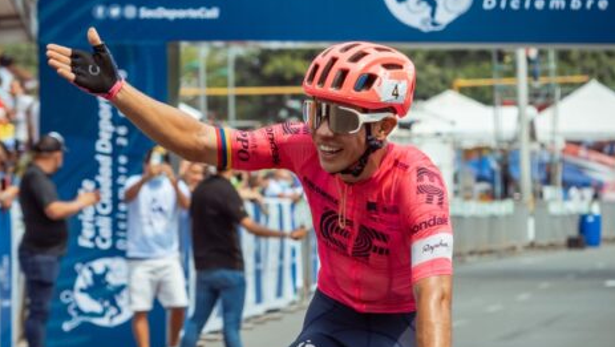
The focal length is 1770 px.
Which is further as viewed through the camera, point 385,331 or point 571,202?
point 571,202

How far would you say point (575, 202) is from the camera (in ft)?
161

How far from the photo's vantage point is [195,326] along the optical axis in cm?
1474

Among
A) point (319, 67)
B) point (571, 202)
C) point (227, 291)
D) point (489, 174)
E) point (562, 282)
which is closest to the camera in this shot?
point (319, 67)

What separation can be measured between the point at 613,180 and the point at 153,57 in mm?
43264

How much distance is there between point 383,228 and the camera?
606cm

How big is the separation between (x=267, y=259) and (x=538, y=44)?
7691mm

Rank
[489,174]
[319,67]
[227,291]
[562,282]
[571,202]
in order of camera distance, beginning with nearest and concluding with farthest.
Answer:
1. [319,67]
2. [227,291]
3. [562,282]
4. [571,202]
5. [489,174]

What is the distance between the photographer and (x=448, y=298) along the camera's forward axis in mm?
5692

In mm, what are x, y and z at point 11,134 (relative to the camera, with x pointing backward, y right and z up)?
(-24022, -4042, 527)

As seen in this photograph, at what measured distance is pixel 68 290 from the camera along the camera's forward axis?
55.2 feet

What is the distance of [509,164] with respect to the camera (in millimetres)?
57279

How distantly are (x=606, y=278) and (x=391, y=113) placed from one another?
2640 cm

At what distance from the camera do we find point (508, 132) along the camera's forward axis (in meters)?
53.3

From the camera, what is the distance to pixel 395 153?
6.09 meters

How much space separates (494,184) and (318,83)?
174ft

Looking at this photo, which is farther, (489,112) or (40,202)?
(489,112)

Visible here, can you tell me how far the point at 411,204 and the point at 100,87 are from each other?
1.11m

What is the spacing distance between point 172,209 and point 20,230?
5.29 feet

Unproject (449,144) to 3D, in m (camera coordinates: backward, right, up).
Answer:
(-45.36, 3.64, 0.75)

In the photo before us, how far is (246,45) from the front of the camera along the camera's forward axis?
56.7 feet

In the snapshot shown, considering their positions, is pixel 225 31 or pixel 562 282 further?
pixel 562 282

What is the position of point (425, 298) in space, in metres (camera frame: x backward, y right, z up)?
(-5.59, 0.37, -0.39)
